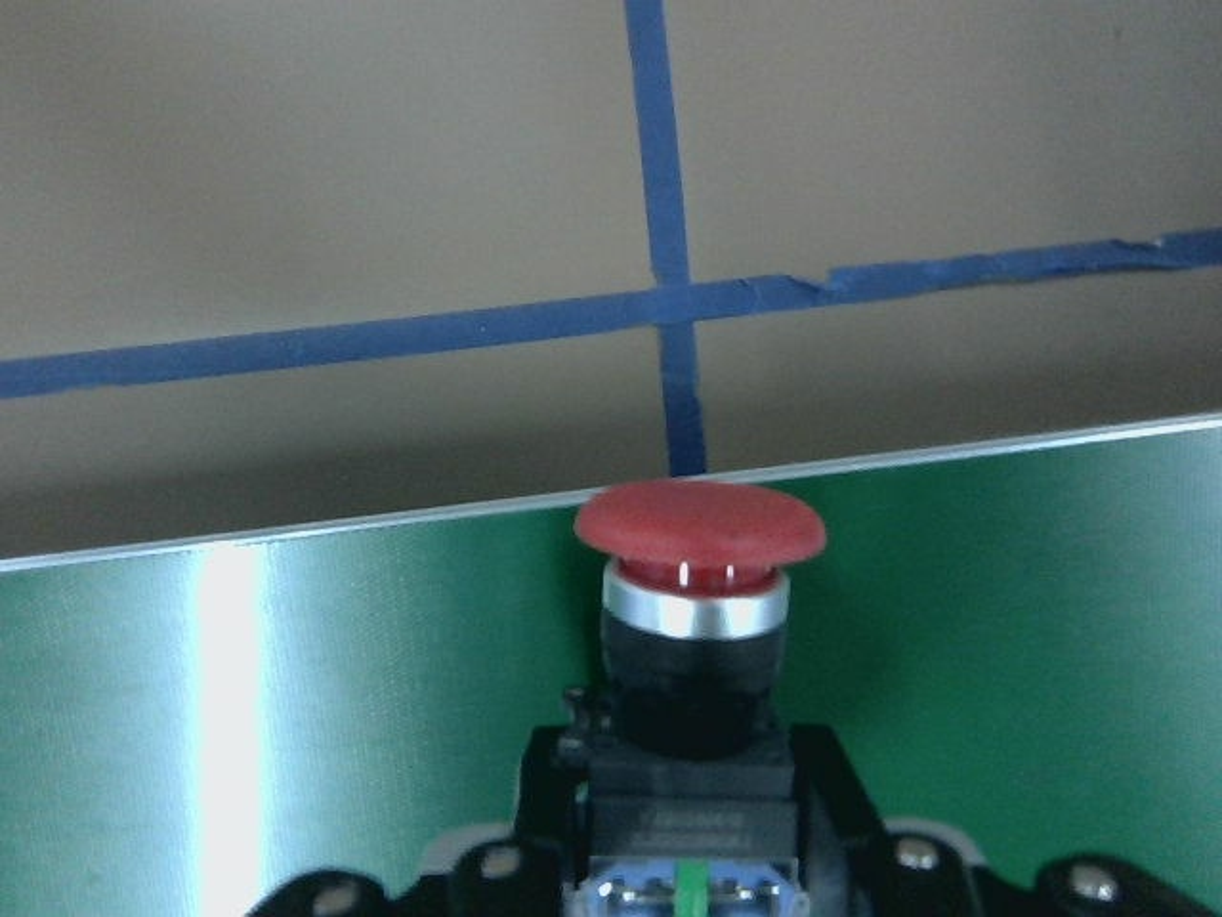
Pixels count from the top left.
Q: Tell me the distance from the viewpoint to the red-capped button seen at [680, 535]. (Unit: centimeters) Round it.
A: Around 15 cm
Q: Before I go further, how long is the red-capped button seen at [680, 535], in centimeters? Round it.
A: Around 4 cm
